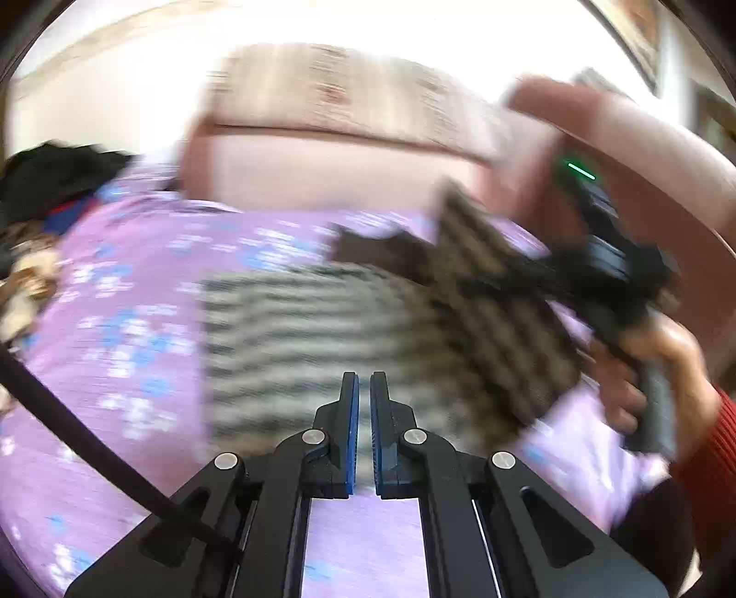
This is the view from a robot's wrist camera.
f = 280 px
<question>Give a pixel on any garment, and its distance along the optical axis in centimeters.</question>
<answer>299,340, 27.4 centimetres</answer>
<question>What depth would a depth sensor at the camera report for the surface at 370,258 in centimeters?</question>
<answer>The surface at 370,258 sits about 41.2 centimetres away.</answer>
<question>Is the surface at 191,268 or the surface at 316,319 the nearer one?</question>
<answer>The surface at 316,319, I think.</answer>
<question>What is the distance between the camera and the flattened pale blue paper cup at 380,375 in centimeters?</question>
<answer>I don't see any flattened pale blue paper cup in this image.</answer>
